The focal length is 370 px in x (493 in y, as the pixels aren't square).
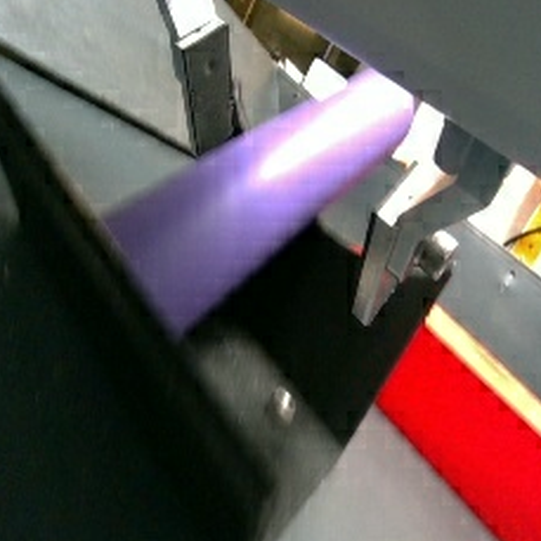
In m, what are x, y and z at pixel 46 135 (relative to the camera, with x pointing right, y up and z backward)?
(-0.125, 0.056, -0.203)

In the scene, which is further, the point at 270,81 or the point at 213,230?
the point at 270,81

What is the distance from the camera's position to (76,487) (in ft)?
0.26

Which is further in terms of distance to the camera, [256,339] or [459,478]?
[459,478]

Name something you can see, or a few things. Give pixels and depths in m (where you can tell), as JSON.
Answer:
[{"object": "fixture", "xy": [183, 426]}, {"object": "peg", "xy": [253, 201], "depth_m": 0.110}]

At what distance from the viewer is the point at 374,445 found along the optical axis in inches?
7.42

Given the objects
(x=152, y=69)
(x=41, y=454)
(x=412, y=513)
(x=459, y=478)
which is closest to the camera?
(x=41, y=454)

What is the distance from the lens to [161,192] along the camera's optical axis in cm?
10.1

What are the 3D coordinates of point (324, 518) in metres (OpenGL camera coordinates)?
(0.018, -0.063, -0.123)

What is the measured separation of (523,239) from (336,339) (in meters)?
0.53

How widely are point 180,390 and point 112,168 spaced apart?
19.7 centimetres

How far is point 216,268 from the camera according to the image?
0.333 ft

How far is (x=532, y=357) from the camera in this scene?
47.4 centimetres

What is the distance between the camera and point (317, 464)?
0.424ft

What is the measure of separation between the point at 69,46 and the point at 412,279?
297mm

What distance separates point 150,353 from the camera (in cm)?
7.1

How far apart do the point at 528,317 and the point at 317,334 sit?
1.509 ft

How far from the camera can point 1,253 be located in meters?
0.11
